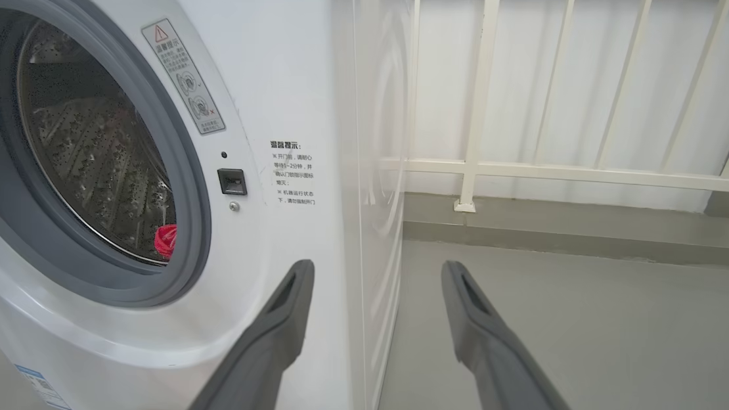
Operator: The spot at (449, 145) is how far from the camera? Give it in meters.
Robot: approximately 0.999 m
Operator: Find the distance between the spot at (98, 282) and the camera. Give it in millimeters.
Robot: approximately 363 mm
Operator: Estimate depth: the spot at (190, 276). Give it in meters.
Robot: approximately 0.309 m
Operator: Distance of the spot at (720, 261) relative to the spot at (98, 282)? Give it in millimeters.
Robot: approximately 1431 mm
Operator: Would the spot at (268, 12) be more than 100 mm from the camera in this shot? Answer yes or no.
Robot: yes
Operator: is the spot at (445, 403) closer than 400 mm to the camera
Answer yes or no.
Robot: no
